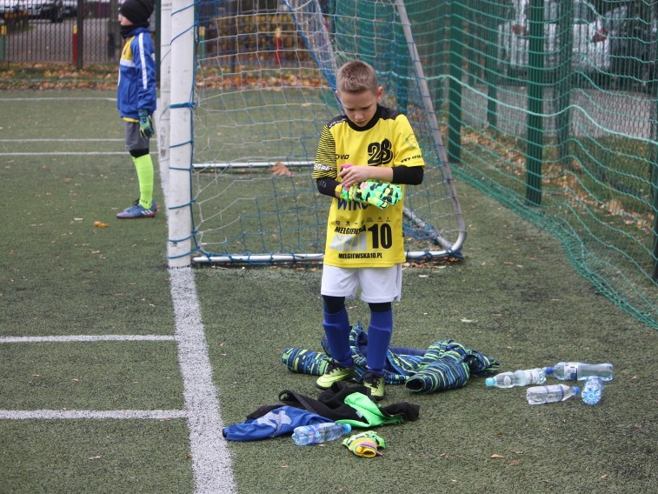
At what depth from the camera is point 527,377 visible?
472 centimetres

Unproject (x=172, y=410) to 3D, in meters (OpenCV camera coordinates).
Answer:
(-0.75, 0.79, 4.37)

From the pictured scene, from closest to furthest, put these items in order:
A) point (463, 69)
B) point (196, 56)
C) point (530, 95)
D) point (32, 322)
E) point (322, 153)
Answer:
point (322, 153) → point (32, 322) → point (196, 56) → point (530, 95) → point (463, 69)

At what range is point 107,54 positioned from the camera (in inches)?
860

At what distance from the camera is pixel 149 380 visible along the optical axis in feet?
15.6

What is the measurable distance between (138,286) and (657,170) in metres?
3.76

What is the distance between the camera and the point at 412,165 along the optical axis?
4419 millimetres

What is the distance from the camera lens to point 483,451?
394cm

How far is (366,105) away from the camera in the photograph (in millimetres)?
4341

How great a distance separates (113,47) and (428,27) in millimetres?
11409

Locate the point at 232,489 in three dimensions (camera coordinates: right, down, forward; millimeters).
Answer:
(-383, 961, 3607)

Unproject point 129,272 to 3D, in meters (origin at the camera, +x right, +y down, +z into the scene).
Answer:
(-1.49, 0.19, 6.82)

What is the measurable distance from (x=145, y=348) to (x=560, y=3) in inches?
220

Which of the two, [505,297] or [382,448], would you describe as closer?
[382,448]

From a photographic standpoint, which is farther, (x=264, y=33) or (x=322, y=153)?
(x=264, y=33)

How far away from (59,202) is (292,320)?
14.1 ft

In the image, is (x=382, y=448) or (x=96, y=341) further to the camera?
(x=96, y=341)

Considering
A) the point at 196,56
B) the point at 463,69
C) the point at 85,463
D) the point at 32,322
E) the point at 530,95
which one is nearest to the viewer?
the point at 85,463

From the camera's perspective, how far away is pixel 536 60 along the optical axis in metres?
9.11

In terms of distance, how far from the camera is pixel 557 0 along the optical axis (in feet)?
29.0

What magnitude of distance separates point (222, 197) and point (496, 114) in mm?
3439

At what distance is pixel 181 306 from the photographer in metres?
6.05

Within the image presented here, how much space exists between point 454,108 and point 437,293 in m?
5.69
